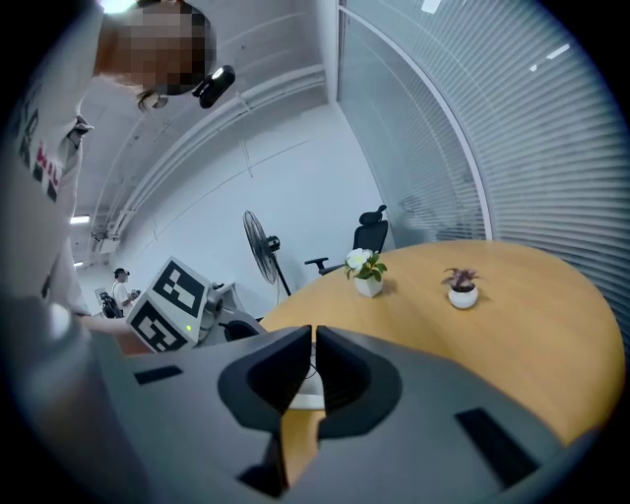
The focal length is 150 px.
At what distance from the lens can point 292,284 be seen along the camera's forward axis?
76.67 inches

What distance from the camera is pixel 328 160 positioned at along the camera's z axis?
165.2 centimetres

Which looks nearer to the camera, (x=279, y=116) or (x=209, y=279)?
(x=279, y=116)

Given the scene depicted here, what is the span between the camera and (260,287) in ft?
6.579

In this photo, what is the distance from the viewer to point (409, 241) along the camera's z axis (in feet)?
3.940

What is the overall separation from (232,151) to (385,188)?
2123mm

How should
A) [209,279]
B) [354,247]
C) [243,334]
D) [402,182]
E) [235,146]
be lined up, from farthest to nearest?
[209,279] > [235,146] > [354,247] > [402,182] > [243,334]

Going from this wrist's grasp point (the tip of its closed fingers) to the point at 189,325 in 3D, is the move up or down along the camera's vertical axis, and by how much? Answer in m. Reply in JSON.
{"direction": "down", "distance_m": 0.020}

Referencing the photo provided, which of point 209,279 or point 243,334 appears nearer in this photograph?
point 243,334

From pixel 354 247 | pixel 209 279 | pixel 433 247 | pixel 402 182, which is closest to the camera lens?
pixel 433 247

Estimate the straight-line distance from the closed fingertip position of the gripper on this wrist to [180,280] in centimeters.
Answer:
14.0

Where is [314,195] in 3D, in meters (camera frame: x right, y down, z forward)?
(-0.018, -0.689, 1.735)

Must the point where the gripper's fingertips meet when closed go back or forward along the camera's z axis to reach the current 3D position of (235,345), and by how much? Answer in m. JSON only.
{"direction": "back", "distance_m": 0.040}

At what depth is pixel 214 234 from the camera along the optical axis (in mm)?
1936

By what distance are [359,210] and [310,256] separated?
0.831 metres

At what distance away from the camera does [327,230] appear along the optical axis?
178.4cm

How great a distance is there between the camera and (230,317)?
0.607 feet

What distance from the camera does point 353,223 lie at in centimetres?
172.9

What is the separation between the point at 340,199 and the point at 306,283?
114.9cm

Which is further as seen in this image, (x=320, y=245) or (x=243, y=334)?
(x=320, y=245)

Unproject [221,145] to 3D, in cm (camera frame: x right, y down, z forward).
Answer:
(-143.7, -163.1, 173.8)

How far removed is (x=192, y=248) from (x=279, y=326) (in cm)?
247.2

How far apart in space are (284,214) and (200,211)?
1.414 metres

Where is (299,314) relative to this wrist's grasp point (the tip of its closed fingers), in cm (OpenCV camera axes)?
(-4.9, 16.4, 37.9)

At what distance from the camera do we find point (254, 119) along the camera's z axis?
1651mm

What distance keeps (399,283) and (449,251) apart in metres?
0.298

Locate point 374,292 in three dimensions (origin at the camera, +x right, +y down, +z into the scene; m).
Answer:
(0.176, 0.124, 0.419)
